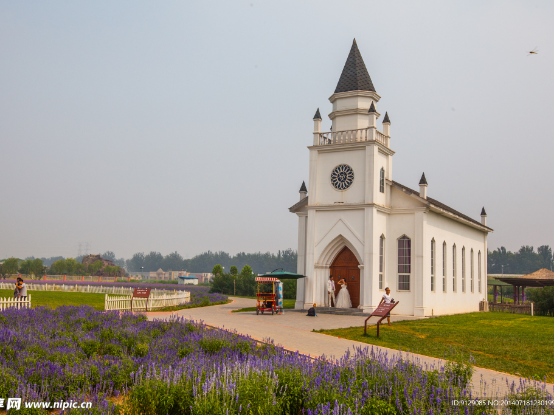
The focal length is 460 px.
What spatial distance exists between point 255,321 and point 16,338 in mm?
9984

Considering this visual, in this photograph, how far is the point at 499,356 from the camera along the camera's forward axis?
41.8ft

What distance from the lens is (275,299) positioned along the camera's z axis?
25281 millimetres

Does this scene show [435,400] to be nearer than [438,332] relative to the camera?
Yes

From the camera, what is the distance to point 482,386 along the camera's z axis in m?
8.56

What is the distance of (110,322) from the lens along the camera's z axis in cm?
1399

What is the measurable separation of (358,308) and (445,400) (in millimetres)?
18510

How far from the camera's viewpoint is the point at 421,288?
2513cm

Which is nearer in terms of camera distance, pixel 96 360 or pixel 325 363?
pixel 325 363

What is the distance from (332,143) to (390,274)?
823 centimetres

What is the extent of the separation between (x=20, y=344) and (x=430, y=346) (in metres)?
10.9

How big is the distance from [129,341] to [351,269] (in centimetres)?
1683

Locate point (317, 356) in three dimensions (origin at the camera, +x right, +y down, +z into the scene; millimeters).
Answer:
(943, 3459, 10676)

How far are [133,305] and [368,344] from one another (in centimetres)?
1271

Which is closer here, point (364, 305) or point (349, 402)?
point (349, 402)

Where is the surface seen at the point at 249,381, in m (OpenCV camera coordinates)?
(-0.39, 2.51, 6.64)

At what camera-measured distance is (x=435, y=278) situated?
27011mm

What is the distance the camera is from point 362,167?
25.8 meters

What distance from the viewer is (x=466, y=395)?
21.5ft

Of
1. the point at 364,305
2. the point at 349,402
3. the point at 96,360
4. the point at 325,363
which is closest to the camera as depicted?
the point at 349,402

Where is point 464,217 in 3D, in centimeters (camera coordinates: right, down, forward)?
(1383, 76, 3413)

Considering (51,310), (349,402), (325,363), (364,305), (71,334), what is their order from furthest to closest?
(364,305), (51,310), (71,334), (325,363), (349,402)

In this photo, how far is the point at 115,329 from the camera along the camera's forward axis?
12855 mm
